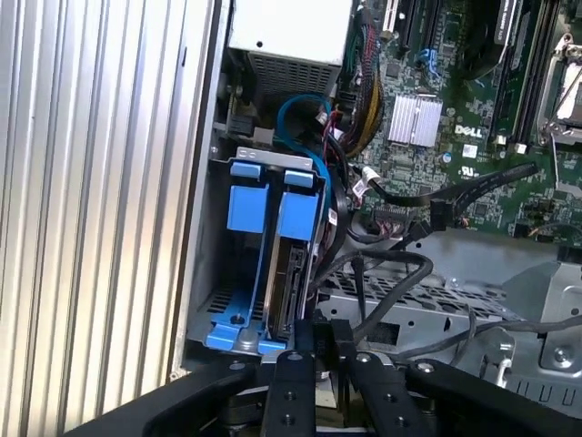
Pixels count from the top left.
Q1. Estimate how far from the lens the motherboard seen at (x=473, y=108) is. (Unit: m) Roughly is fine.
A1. 0.34

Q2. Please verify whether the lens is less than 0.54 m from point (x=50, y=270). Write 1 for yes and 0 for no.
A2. 1

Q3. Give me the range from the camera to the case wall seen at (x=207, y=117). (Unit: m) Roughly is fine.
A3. 0.19

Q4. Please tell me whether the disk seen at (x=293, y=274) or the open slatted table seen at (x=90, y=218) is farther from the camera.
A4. open slatted table

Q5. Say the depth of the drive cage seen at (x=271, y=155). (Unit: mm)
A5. 208

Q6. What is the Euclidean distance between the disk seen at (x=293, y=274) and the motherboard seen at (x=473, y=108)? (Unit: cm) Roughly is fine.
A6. 25

